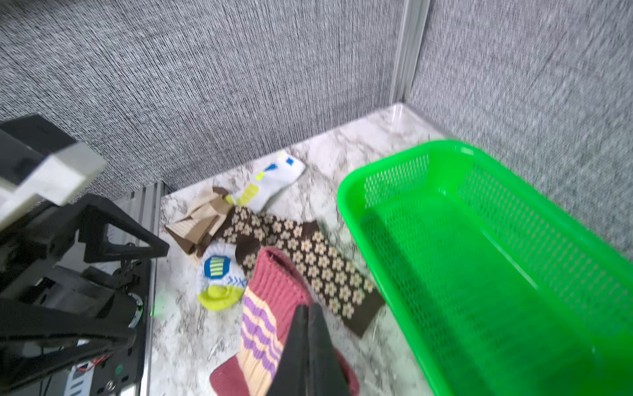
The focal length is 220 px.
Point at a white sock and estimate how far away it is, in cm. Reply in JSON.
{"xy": [284, 171], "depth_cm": 54.9}
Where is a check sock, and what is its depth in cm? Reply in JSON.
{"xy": [223, 281], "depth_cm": 39.6}
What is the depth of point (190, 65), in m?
0.467
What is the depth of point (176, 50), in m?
0.444
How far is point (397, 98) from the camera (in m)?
0.697
